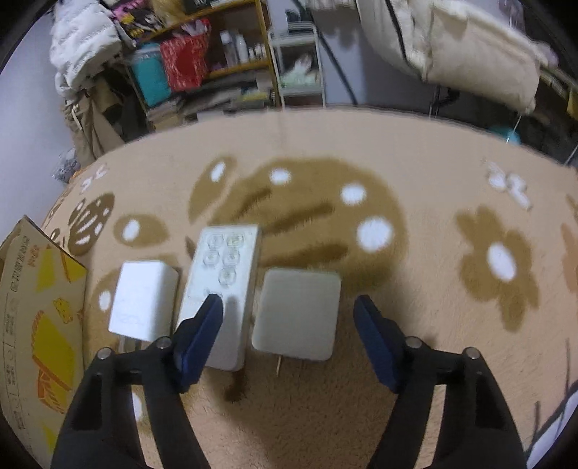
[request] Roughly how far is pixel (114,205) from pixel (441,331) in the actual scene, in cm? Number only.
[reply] 37.2
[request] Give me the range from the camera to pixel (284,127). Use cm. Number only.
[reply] 27.5
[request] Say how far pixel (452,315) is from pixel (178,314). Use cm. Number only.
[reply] 19.4
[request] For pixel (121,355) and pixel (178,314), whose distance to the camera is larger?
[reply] pixel (178,314)
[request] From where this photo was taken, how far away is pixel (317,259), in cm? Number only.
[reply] 15.4
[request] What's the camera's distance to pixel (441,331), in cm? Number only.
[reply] 10.7
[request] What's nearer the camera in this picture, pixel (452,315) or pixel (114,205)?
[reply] pixel (452,315)
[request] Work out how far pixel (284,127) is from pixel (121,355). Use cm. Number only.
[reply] 29.8
